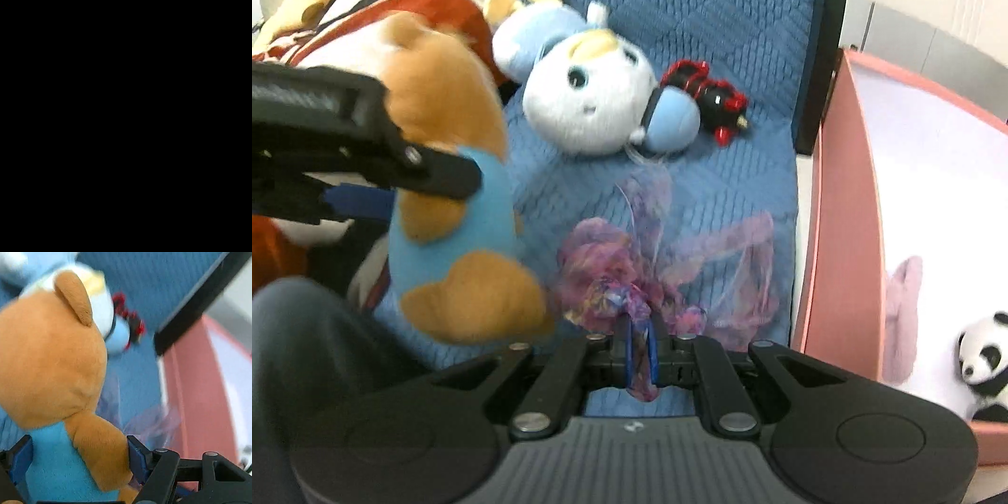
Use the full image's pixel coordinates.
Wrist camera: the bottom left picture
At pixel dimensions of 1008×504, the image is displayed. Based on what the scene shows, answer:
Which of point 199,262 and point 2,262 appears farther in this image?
point 199,262

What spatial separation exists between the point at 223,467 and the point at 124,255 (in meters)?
0.372

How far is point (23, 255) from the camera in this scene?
0.247 metres

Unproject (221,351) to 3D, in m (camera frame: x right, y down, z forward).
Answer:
(0.231, -0.063, 0.515)

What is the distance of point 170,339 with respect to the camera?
46.8 cm

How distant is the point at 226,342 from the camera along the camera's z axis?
496mm

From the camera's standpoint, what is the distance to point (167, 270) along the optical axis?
15.28 inches

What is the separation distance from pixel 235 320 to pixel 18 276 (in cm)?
46.8

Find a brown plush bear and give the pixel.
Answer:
(44, 362)

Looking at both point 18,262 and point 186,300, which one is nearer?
point 18,262

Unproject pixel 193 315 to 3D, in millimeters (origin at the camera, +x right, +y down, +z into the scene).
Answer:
(136, -122, 427)

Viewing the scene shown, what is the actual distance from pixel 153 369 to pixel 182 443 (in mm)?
143

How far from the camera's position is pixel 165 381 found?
44.7 centimetres

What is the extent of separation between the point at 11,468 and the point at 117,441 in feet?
0.199

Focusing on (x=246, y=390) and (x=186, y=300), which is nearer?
(x=186, y=300)

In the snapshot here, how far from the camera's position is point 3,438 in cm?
21.2

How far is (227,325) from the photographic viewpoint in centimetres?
50.4

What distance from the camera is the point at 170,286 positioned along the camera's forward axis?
41.3 cm
